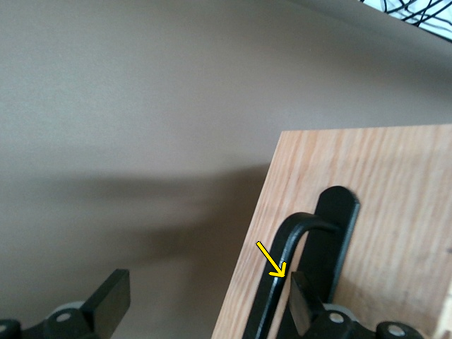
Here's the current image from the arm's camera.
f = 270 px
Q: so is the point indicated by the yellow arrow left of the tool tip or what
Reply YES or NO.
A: NO.
